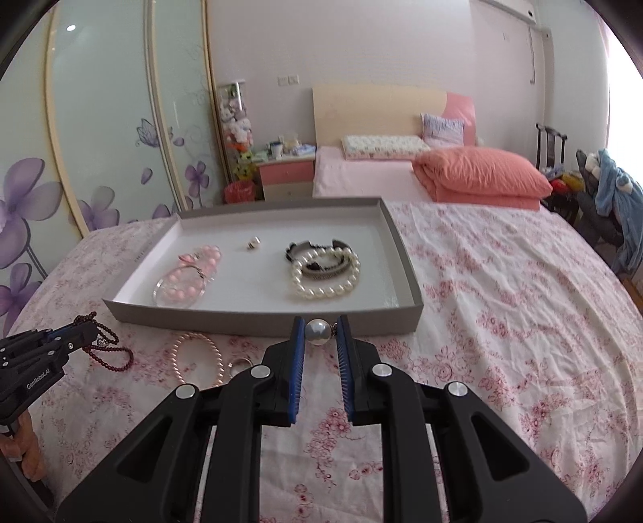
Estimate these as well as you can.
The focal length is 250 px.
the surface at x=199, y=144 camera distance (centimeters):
162.5
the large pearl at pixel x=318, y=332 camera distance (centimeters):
12.0
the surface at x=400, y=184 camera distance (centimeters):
126.2
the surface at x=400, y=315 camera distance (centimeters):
17.6
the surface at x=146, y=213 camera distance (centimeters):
113.9
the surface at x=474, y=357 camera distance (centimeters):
16.1
